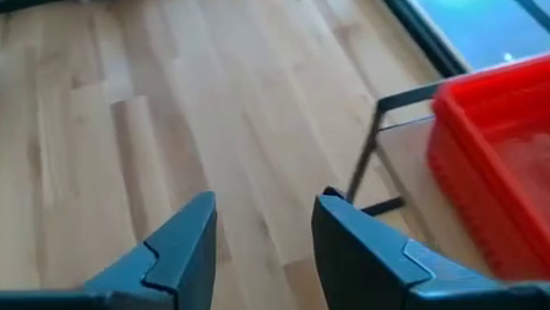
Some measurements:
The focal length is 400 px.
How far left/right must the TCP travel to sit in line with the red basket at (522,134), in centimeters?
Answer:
Should be 19.2 centimeters right.
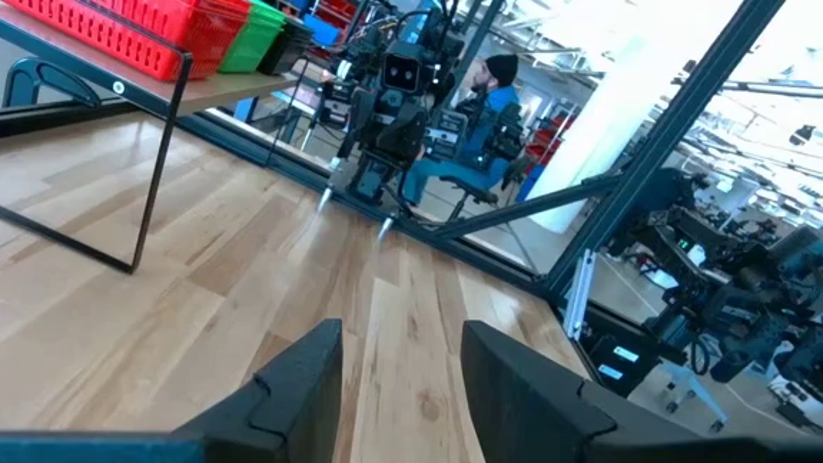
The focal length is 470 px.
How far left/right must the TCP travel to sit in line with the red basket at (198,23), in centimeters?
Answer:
Should be 12.8 centimeters left.
